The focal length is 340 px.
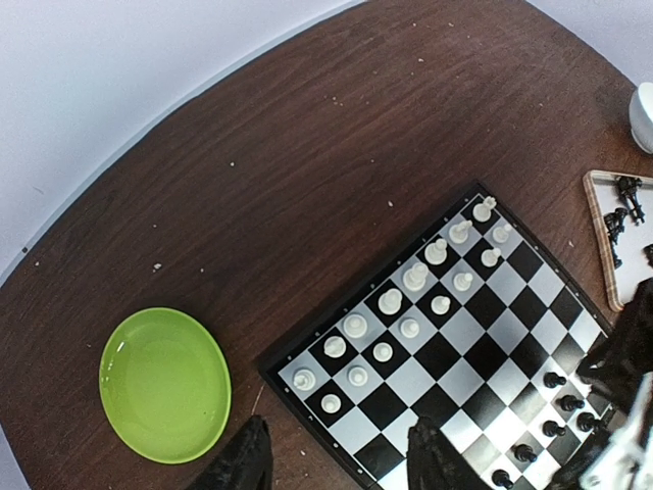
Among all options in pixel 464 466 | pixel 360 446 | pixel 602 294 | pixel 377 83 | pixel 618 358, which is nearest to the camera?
pixel 464 466

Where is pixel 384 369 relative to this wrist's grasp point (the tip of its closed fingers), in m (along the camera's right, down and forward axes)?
(0.039, 0.042, 0.183)

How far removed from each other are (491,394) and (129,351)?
349 millimetres

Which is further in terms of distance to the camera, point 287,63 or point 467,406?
point 287,63

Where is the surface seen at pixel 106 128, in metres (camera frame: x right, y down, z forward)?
(-0.300, -0.166, 0.362)

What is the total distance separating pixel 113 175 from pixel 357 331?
0.36 meters

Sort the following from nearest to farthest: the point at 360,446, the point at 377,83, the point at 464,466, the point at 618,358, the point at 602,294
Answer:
the point at 464,466, the point at 618,358, the point at 360,446, the point at 602,294, the point at 377,83

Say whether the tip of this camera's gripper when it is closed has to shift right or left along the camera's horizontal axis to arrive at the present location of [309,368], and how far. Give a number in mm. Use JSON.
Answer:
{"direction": "left", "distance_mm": 23}

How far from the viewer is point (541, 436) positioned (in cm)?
24.6

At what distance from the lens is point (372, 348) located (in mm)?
282

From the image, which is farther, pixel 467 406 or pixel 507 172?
pixel 507 172

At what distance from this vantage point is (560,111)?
368 millimetres

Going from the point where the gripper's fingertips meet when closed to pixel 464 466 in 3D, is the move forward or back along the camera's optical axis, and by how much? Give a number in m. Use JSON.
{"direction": "back", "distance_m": 0.029}

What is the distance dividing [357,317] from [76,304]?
328 mm

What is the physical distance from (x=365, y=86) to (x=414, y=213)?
18.0 cm

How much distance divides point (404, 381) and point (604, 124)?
445 mm

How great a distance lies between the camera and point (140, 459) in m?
0.27

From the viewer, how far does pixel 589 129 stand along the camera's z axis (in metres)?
0.36

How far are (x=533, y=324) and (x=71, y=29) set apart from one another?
55.4 centimetres

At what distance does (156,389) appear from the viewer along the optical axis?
0.29 m

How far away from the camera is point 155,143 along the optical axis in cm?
38.4

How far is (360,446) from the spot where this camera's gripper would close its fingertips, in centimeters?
19.8

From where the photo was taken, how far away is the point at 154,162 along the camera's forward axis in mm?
374

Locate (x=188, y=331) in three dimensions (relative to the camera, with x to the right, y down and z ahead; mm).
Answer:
(-139, 72, 299)

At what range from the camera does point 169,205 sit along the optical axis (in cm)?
35.4

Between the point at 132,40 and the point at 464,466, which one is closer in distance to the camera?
the point at 464,466

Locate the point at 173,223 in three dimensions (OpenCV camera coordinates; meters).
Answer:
(-0.177, -0.035, 0.347)
